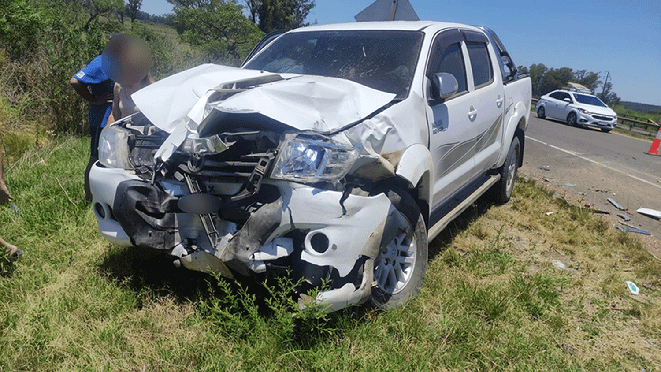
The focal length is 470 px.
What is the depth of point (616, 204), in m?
7.035
